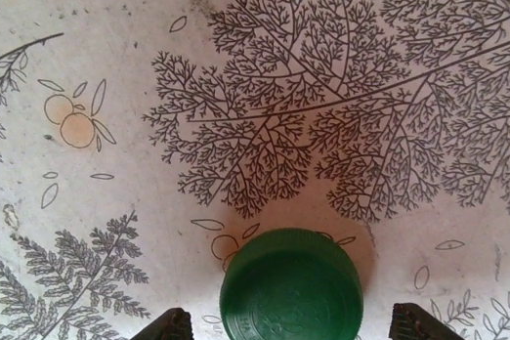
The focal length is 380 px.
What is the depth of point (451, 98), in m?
0.10
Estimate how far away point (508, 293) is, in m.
0.11
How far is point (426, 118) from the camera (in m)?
0.10
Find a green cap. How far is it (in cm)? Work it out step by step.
Location: (290, 292)
Endpoints: (220, 300), (362, 300)
Apparent size = 362 - 220 = 142 px
Physical size ≈ 3.8 cm
Distance from the camera = focal length × physical size / apparent size = 380 × 3.8 / 142 = 10.2 cm
